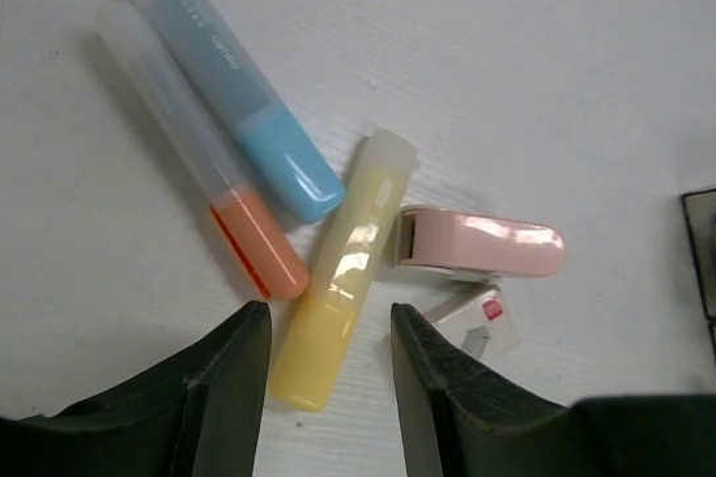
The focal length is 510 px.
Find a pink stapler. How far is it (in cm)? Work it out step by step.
Pixel: (467, 246)
Edges: (398, 235), (562, 262)
Size in pixels = sqrt((562 - 398)**2 + (262 - 235)**2) = 166 px
True size ~ 6.8 cm
Depth = focal length * true size / size in pixels = 510 * 6.8 / 166 = 20.9 cm
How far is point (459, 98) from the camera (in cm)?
24.4
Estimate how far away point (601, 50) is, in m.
0.285
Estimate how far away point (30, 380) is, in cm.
16.7
